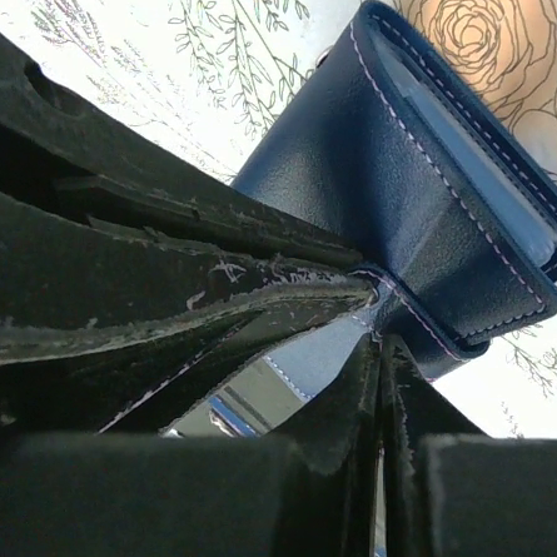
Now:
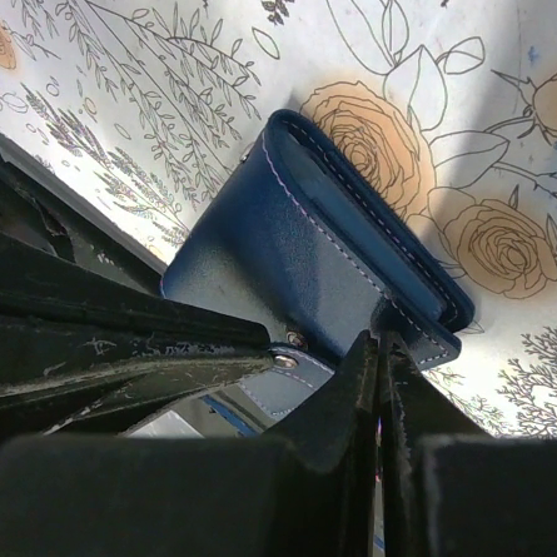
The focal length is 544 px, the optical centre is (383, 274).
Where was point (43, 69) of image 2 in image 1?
out of view
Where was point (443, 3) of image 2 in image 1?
out of view
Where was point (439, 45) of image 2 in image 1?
out of view
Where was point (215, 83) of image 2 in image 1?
out of view
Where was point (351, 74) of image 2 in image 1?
out of view
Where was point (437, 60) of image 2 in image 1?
out of view
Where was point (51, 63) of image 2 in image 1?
out of view
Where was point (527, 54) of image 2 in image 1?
out of view
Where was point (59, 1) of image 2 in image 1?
out of view
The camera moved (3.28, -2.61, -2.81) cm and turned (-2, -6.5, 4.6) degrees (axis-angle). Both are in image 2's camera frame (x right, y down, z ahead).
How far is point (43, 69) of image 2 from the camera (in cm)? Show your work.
Match in image 1: out of view, so can't triangulate
Depth: about 19.9 cm
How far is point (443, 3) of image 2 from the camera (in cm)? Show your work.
Match in image 1: out of view, so can't triangulate
Depth: about 10.0 cm
